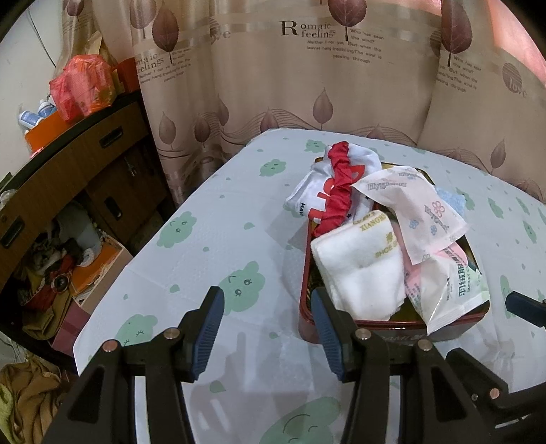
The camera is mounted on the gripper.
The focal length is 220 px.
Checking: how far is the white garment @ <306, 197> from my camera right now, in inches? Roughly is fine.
8 inches from the camera.
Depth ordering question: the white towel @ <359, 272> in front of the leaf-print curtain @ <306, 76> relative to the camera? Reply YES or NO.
YES
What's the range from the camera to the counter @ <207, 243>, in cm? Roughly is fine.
Around 25 centimeters.
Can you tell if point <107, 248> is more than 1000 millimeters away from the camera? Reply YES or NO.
NO
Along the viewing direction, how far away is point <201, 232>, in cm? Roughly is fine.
That's 27 centimeters.
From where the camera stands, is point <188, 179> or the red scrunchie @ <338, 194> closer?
The closer one is the red scrunchie @ <338, 194>.
